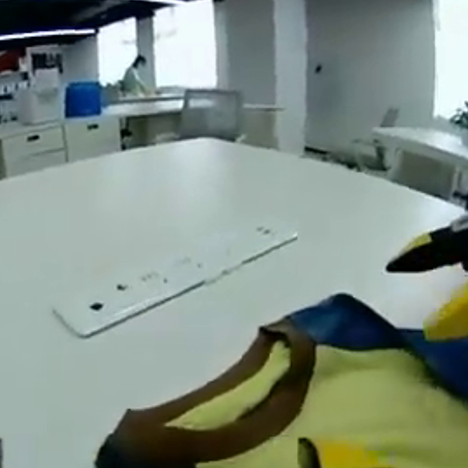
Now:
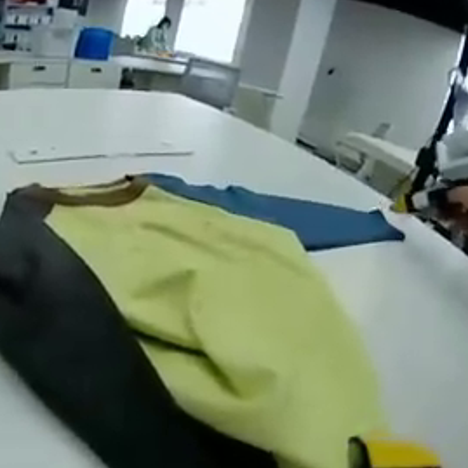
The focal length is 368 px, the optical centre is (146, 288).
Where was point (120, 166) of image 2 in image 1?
[235, 301]
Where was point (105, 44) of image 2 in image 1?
[95, 97]
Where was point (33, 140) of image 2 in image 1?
[77, 270]
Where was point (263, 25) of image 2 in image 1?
[241, 39]
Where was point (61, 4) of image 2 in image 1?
[36, 66]
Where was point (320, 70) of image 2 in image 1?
[309, 70]
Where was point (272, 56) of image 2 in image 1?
[259, 69]
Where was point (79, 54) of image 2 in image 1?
[70, 114]
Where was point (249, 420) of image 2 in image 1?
out of view
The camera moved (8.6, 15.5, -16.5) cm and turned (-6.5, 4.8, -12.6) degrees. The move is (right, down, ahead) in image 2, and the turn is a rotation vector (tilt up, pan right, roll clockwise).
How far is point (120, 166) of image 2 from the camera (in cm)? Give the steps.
Match in image 1: (235, 301)
Lens distortion: too large to triangulate
Depth by eye ≈ 48.4 cm
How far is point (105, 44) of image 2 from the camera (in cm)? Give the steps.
Match in image 1: (95, 97)
Lens distortion: too large to triangulate
Depth by eye ≈ 224.5 cm
